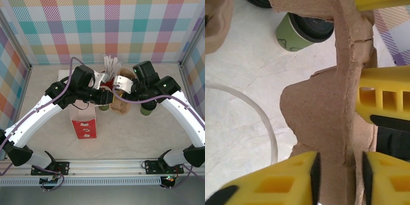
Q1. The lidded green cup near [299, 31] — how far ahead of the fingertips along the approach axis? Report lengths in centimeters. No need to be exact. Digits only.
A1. 28

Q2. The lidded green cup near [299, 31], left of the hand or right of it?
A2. left

